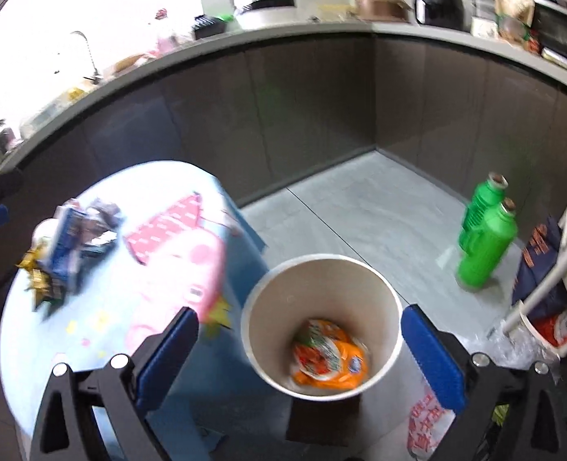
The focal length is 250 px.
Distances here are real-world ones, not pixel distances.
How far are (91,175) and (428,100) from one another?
1.46 meters

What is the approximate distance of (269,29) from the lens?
752mm

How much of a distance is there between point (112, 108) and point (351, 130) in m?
1.16

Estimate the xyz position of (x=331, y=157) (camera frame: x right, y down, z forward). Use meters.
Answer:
(0.257, -0.401, 1.309)

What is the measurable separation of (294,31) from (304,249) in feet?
3.02

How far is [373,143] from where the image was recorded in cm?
139.3

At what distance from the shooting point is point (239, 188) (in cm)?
114.8

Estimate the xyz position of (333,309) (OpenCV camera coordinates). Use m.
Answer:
(0.088, 0.141, 0.426)

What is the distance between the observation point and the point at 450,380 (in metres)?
0.06

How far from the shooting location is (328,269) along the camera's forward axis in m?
0.35

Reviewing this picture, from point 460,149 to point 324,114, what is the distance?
67.0 centimetres

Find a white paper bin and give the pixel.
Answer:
(394,328)

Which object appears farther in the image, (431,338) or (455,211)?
(455,211)

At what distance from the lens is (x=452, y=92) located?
2.477 feet

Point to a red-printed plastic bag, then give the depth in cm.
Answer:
(427, 426), 40.0 cm

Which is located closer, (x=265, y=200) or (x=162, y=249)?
(x=162, y=249)

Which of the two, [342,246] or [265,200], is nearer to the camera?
[342,246]

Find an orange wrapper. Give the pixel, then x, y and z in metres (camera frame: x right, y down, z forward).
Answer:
[329, 357], at (0.077, 0.220, 0.391)

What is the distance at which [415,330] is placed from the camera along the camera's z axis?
8.6 centimetres

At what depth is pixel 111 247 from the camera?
0.984ft
